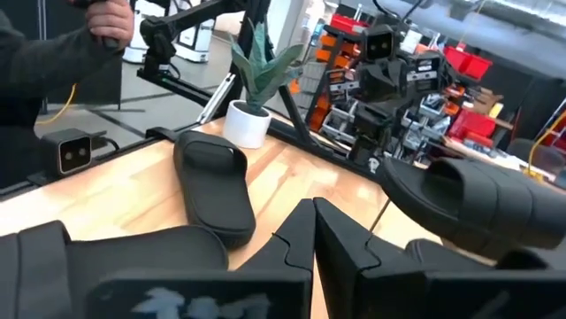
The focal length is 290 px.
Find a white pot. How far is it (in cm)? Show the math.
Position in the image: (246, 127)
Endpoints: (225, 118), (267, 131)
Span in pixels = √((267 - 225)² + (131 - 118)²) = 44 px
Real span ≈ 9.1 cm
Distance from the camera = focal length × real span / span in pixels = 290 × 9.1 / 44 = 60.0 cm
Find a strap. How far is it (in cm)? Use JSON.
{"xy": [44, 300], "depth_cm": 17.0}
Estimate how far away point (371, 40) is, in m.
0.456
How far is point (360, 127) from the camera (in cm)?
68.0
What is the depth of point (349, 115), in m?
2.107
